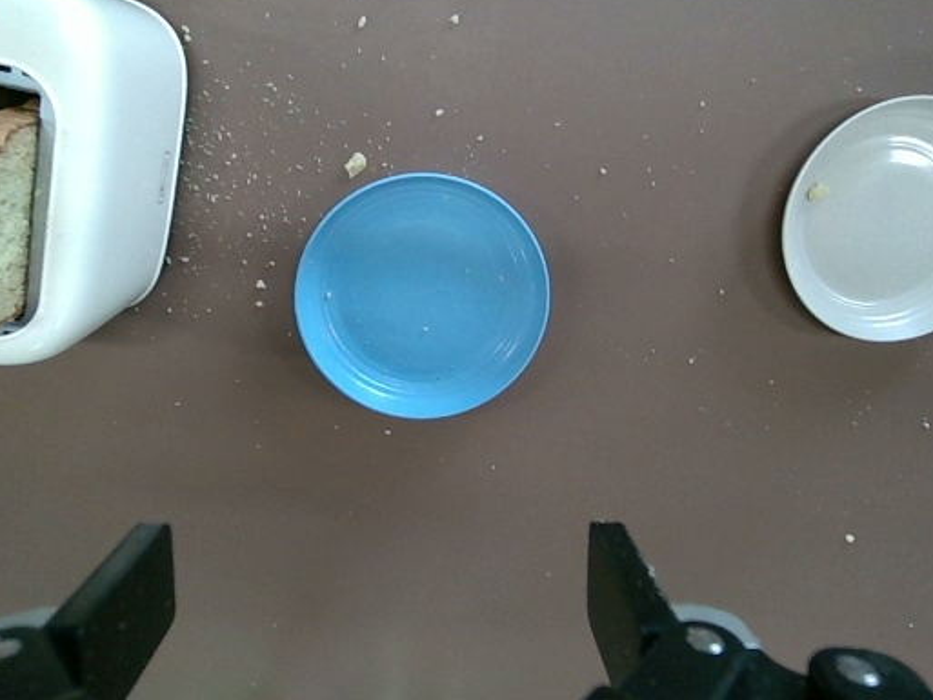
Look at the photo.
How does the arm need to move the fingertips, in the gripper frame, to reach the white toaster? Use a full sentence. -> Move the gripper 16.8 centimeters left, 13.5 centimeters up and 22.6 centimeters forward.
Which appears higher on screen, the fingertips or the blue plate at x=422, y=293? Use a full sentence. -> In the image, the blue plate at x=422, y=293 appears higher than the fingertips.
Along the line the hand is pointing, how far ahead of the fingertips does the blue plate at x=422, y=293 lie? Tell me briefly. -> Roughly 40.9 centimeters.
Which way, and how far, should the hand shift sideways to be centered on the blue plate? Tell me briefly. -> Should be 0.6 centimeters right.
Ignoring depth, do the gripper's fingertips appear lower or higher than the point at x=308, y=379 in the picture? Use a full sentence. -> In the picture, the gripper's fingertips appear lower than the point at x=308, y=379.
